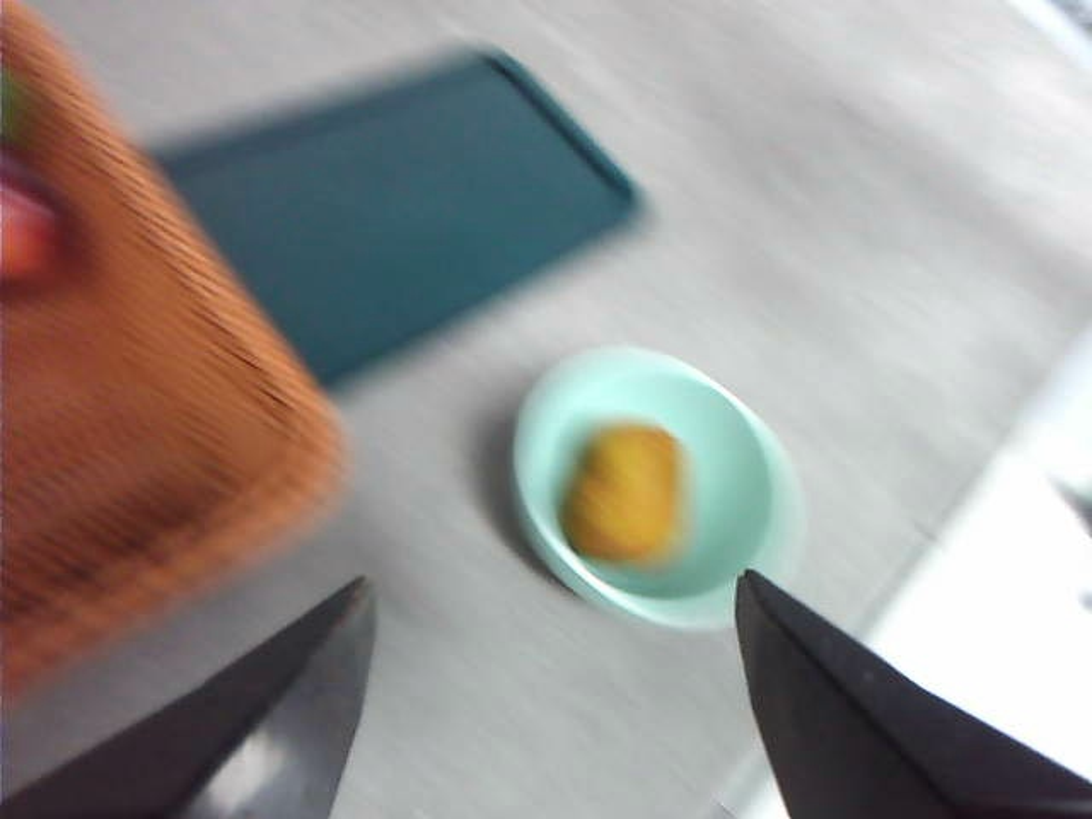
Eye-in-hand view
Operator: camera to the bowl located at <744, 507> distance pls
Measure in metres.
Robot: 0.355
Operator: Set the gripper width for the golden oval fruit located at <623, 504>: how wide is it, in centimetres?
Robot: 4.8
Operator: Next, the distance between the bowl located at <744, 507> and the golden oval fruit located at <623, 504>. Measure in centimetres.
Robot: 6.6
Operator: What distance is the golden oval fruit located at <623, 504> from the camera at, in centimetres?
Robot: 32.4
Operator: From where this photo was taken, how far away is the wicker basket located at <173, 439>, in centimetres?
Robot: 31.6
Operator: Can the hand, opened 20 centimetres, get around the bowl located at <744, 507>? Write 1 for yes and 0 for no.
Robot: 1
